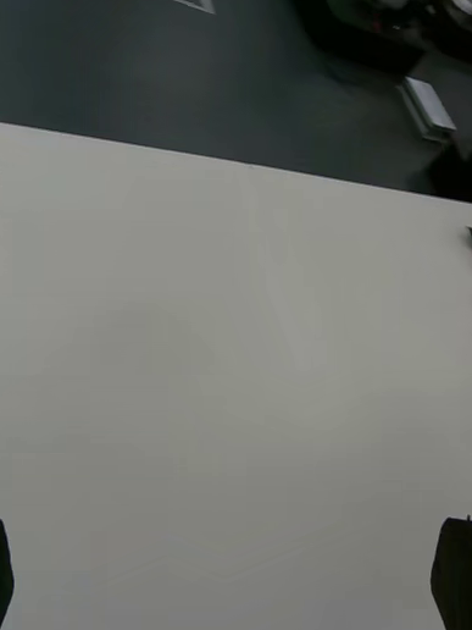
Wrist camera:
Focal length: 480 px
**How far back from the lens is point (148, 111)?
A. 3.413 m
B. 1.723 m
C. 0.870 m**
B

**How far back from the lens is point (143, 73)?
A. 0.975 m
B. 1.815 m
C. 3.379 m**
B

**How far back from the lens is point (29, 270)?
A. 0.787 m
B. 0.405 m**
B

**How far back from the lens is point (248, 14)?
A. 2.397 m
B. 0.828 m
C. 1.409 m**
A

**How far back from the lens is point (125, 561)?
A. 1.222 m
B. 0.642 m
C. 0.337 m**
C

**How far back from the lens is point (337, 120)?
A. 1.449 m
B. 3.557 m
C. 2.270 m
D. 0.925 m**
C

